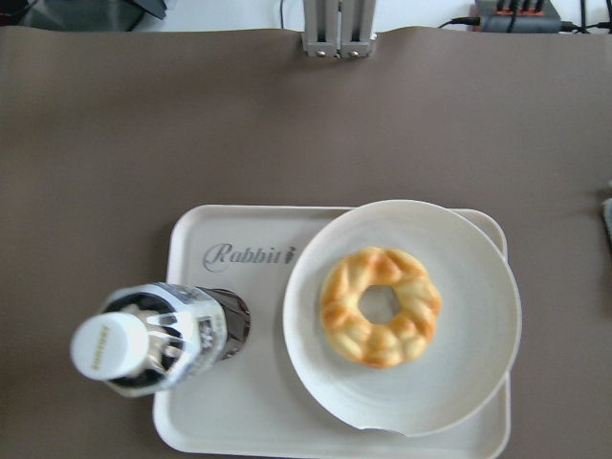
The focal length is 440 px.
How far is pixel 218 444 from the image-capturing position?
0.388 metres

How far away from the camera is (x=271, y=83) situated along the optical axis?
45.2cm

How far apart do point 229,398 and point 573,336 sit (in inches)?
12.27

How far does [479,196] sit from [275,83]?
23.0cm

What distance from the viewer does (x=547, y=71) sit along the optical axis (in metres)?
0.436

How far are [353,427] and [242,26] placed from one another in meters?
0.497

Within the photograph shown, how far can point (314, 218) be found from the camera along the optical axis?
422 mm

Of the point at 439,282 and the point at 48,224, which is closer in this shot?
the point at 439,282

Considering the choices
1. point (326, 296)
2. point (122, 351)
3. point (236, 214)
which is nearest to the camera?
point (122, 351)

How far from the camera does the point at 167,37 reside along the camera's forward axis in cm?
46.9

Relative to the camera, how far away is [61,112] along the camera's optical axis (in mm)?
462

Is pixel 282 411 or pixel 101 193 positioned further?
pixel 101 193

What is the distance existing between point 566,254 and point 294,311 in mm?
254

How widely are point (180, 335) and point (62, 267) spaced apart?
0.795 ft

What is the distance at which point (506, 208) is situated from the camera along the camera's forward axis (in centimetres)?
41.4

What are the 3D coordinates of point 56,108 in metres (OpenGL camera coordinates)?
(-0.263, 0.126, -0.463)

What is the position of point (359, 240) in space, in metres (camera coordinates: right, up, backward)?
(0.048, -0.011, -0.408)

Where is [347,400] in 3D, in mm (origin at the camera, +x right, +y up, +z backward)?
(35, -149, -382)

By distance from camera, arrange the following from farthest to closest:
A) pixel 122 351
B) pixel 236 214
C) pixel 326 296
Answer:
pixel 236 214 > pixel 326 296 > pixel 122 351

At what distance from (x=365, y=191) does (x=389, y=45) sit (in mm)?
156

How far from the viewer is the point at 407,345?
1.209 feet

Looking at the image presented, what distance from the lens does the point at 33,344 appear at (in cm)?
42.0
